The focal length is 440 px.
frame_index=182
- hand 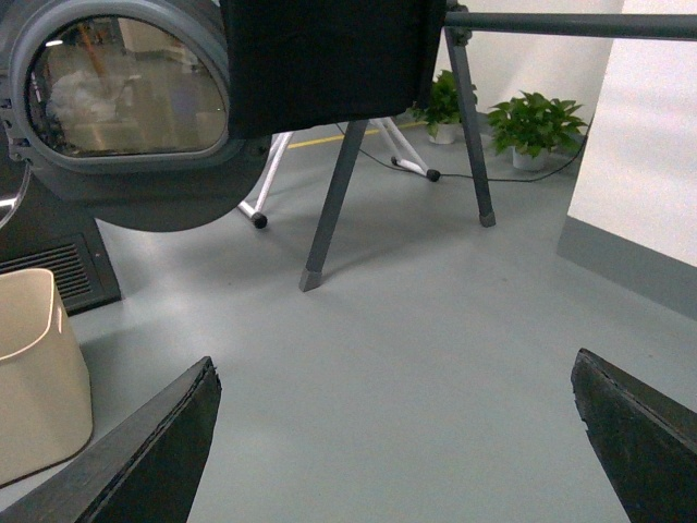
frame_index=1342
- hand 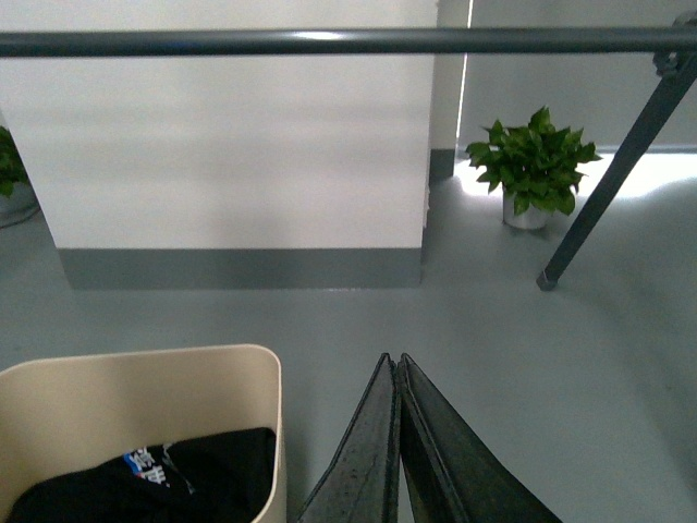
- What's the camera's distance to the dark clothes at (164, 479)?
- approximately 608 millimeters
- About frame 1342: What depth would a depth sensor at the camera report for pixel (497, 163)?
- approximately 1319 millimeters
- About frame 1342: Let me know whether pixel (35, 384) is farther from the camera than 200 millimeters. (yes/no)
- yes
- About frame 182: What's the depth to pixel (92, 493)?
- approximately 62 millimeters
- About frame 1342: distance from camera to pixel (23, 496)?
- approximately 563 millimeters
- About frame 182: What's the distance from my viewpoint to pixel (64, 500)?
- approximately 60 millimeters
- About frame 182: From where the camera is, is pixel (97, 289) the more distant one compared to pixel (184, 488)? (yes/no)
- yes
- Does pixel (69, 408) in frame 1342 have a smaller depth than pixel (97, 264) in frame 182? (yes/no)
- yes
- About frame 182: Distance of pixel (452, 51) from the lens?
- approximately 1108 millimeters
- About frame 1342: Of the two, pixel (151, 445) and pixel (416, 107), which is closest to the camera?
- pixel (151, 445)
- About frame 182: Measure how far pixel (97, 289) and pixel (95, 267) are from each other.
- approximately 75 millimeters
